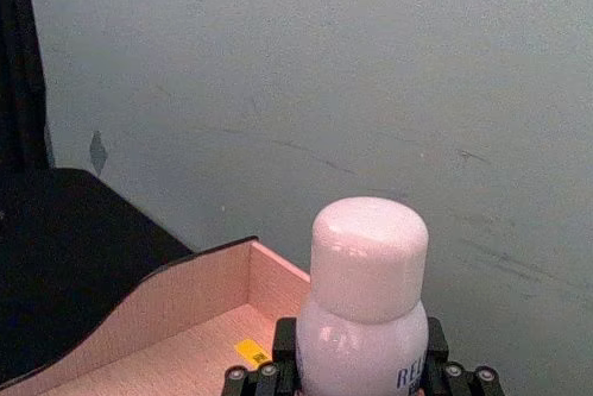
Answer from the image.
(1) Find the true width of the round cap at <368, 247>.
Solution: around 3.1 cm
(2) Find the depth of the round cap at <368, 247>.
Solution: around 12.1 cm
